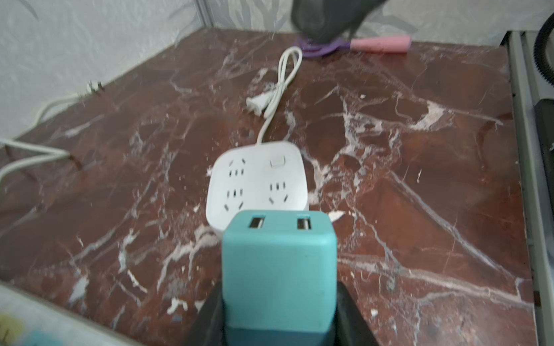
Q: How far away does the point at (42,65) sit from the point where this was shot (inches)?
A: approx. 17.5 inches
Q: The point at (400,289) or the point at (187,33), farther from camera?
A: the point at (187,33)
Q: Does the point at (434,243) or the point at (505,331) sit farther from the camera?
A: the point at (434,243)
